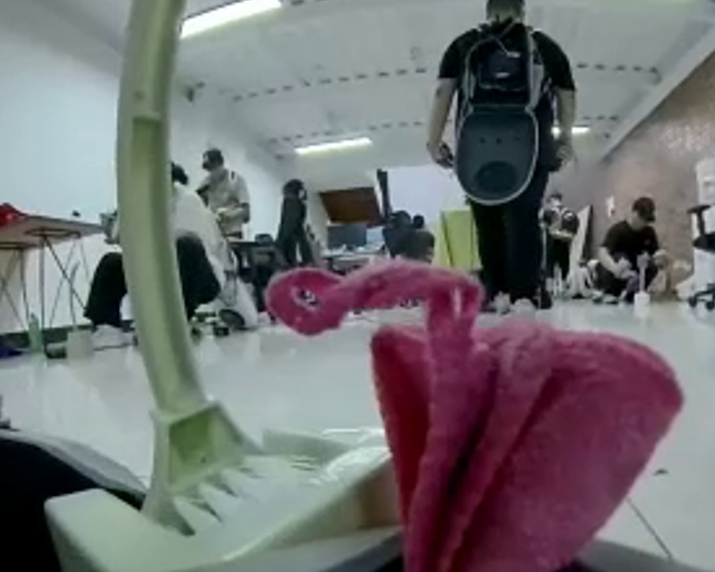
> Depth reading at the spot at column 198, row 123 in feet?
Roughly 15.9 ft.
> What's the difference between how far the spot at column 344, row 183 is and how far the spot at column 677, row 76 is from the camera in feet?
Roughly 10.3 ft.
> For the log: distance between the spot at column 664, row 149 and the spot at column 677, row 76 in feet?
Roughly 2.8 ft.
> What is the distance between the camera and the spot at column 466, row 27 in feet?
Roughly 11.7 ft.
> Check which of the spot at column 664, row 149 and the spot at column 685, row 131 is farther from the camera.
The spot at column 664, row 149.
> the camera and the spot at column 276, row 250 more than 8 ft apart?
Yes.
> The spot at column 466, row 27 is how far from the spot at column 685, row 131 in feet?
Roughly 8.4 ft.
